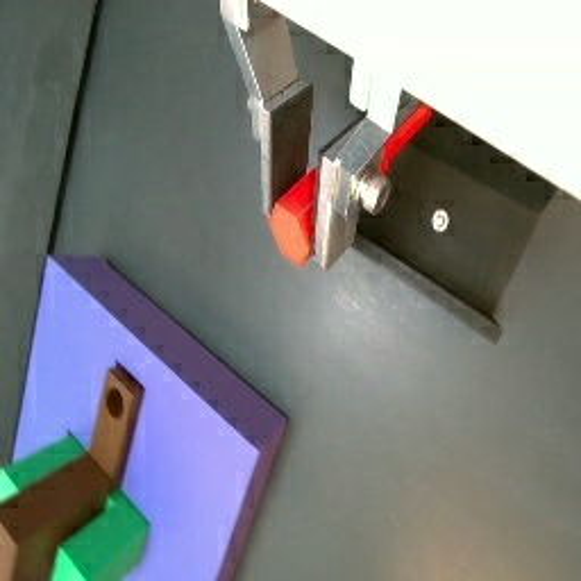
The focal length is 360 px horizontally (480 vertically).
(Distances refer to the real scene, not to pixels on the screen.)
* **point (26, 284) / point (171, 284) distance:** 18.9 cm.
* **point (318, 225) depth (from camera):** 13.2 cm.
* **point (26, 284) camera range:** 38.5 cm.
* **nearest pick (point (171, 284), point (455, 212)):** Point (455, 212).
* **point (200, 141)–point (484, 289) distance:** 23.3 cm.
* **measured depth of point (200, 141):** 30.3 cm.
